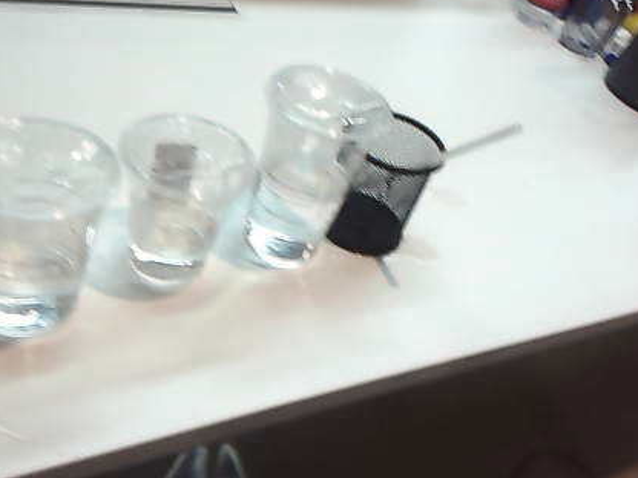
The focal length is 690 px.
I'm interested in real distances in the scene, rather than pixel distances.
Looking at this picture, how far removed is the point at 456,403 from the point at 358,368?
1081mm

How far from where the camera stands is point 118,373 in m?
0.460

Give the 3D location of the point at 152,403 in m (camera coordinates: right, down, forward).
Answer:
(-0.107, 0.106, 0.451)

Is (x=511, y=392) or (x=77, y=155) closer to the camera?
(x=77, y=155)

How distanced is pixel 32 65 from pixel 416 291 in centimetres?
44.4

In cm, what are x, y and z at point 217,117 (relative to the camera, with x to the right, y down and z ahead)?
(-10.7, -12.8, 71.8)

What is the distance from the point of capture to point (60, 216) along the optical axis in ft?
1.250

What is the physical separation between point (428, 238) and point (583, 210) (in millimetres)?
224

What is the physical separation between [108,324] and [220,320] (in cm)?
8.1

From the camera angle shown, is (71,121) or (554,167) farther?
(554,167)

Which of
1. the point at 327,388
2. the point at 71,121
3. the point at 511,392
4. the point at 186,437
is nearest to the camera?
the point at 186,437

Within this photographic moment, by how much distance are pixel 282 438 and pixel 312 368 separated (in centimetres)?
88.2

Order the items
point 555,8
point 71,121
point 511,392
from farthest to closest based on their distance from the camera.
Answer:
point 511,392 → point 555,8 → point 71,121

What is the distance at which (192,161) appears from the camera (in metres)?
0.476

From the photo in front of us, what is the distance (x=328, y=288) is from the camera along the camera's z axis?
576 millimetres

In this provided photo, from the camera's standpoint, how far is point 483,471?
1.434 m

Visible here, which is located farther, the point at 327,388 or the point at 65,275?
the point at 327,388

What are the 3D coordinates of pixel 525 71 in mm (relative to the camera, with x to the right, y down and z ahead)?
(306, -250, 1045)

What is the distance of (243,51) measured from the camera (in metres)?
0.842

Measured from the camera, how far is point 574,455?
1.535 m

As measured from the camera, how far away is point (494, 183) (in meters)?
0.778

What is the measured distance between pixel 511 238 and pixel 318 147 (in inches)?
11.57

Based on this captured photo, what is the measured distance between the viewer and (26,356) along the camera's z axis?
44.8 cm
